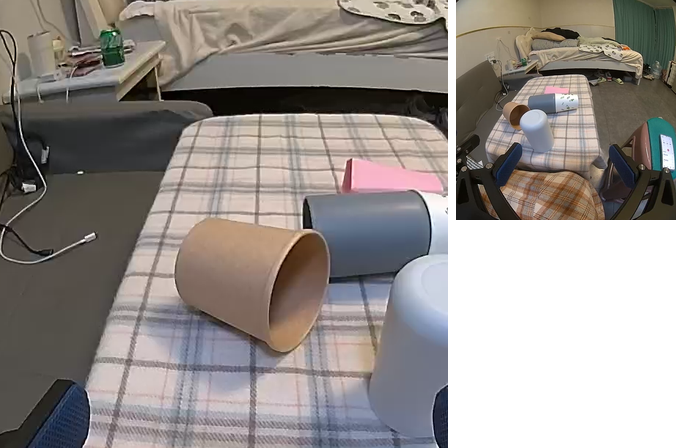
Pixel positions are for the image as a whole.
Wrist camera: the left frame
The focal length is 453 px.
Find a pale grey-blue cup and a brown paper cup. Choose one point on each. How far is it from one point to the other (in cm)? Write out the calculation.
Pale grey-blue cup: pixel (435, 342), depth ≈ 21.8 cm
Brown paper cup: pixel (251, 280), depth ≈ 28.9 cm
Offset across the image ≈ 10.0 cm
Depth offset = 28.9 - 21.8 = 7.1 cm
Distance = √(offset across the image² + depth offset²) = √(10.0² + 7.1²) = 12.3 cm
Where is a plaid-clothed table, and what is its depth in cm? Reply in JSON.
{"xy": [204, 419], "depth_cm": 28.6}
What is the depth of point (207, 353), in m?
0.332
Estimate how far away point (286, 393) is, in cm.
30.0
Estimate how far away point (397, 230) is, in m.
0.353
